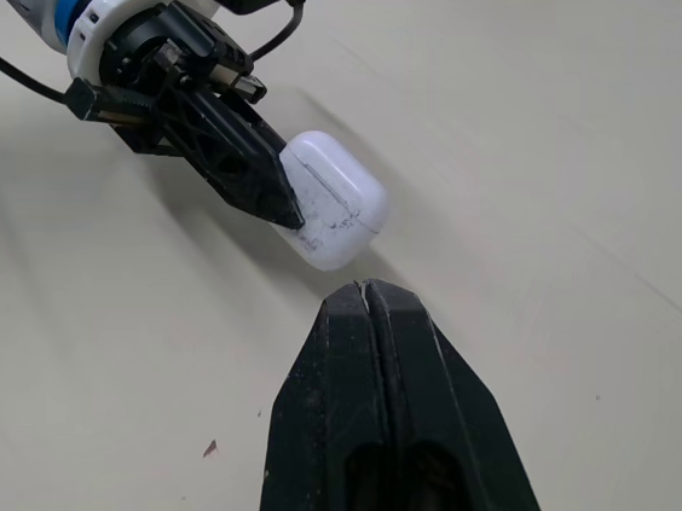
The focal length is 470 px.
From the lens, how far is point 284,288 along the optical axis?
232 millimetres

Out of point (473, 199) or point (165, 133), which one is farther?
point (473, 199)

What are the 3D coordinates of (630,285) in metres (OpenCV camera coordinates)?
(0.151, 0.016, 0.250)

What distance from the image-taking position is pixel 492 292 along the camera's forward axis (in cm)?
23.9

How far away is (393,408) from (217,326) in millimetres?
165

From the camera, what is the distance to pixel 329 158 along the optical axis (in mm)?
185

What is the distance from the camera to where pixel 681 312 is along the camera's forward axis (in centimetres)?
24.2

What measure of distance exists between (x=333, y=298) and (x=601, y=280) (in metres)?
0.22

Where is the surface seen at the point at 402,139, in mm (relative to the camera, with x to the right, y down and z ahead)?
(40, -76, 315)

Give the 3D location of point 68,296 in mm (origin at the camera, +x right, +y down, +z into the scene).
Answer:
(-129, 20, 219)

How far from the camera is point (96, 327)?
8.28 inches

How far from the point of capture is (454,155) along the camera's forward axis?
0.31 metres

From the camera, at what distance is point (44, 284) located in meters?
0.22

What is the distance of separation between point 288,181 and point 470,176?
15.1 centimetres

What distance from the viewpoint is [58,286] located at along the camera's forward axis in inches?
8.74

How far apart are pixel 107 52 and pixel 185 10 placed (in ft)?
0.12

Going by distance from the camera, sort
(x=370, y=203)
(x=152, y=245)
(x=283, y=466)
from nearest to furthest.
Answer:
(x=283, y=466)
(x=370, y=203)
(x=152, y=245)

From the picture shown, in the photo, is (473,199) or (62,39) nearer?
(62,39)

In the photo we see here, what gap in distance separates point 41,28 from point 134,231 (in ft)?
0.33

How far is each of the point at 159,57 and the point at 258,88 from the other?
0.197ft

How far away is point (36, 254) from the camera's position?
0.23m

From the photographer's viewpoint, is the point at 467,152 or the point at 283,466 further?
the point at 467,152

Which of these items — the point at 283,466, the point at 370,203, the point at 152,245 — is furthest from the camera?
the point at 152,245
